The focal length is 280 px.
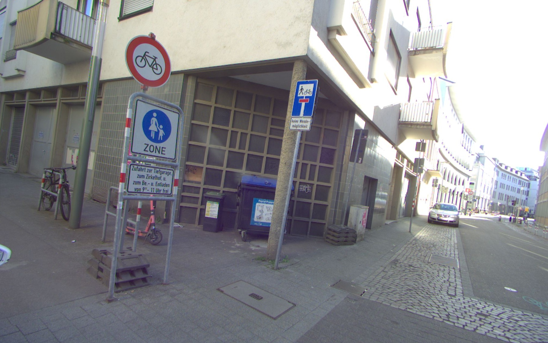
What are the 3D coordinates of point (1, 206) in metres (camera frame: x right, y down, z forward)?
(-6.29, 0.60, 6.48)

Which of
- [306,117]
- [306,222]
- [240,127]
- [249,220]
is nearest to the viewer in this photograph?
[306,117]

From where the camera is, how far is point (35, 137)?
13131 mm

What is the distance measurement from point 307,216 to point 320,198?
625 millimetres

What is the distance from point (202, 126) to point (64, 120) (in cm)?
765

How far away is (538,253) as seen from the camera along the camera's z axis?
35.9ft

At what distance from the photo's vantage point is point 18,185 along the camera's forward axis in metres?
9.89

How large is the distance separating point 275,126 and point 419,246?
6101 mm

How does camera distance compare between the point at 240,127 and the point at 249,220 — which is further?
the point at 240,127

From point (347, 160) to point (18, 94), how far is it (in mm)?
16272

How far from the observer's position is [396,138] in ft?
40.9

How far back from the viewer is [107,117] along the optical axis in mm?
8767

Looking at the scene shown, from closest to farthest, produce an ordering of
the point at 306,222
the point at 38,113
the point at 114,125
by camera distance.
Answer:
1. the point at 306,222
2. the point at 114,125
3. the point at 38,113

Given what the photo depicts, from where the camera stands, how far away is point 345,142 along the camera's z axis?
792cm

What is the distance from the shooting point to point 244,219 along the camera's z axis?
6.25m

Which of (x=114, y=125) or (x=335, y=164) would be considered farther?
(x=114, y=125)

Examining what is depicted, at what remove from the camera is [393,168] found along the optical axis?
1320cm

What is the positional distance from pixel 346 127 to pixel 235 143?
3100mm

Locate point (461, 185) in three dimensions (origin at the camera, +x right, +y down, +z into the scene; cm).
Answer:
(3835, 128, 5809)

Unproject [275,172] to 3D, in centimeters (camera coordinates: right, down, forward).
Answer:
(1, -17, 757)

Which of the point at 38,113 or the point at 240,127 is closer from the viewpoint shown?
the point at 240,127

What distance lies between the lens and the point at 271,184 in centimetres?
635

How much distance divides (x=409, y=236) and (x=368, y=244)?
411cm
